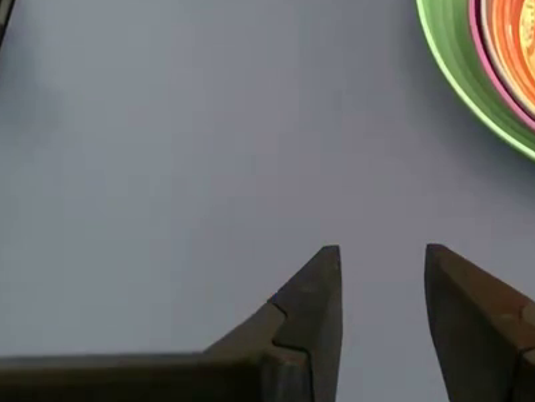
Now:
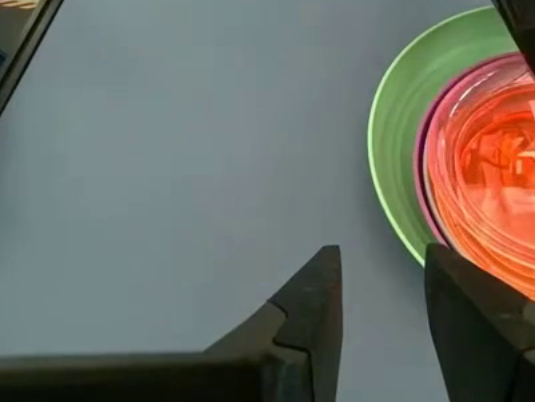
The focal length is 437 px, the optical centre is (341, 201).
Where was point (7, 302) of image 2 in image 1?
[55, 181]
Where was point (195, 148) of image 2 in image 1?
[222, 12]
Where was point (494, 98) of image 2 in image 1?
out of view
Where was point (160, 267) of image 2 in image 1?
[198, 140]
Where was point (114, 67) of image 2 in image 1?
out of view
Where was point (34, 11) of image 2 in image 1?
out of view
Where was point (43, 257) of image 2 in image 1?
[82, 136]
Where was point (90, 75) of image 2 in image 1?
out of view
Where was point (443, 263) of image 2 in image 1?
on the gripper
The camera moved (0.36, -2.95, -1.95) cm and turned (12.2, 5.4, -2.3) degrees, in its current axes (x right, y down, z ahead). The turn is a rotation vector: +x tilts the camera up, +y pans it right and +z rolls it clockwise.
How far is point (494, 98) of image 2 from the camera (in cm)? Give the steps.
In image 1: out of view, so can't triangulate
Estimated depth ≈ 30.7 cm
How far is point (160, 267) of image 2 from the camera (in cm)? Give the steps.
In image 1: (198, 140)
Lens distortion: small
With the camera's turn undone = (198, 140) rotated by (-12.2, -5.4, 2.3) degrees = (153, 226)
Disparity in y = 226 − 267 = -41 px
Pixels from centre = 226 − 201 = 25 px
Depth = (focal length × move down − pixels from centre × move ahead) / disparity = (437 × (-2.95) − 25 × (-1.95)) / (-41) = (-1289.15 − (-48.75)) / (-41) = -1240.4 / (-41) = 30.3 cm
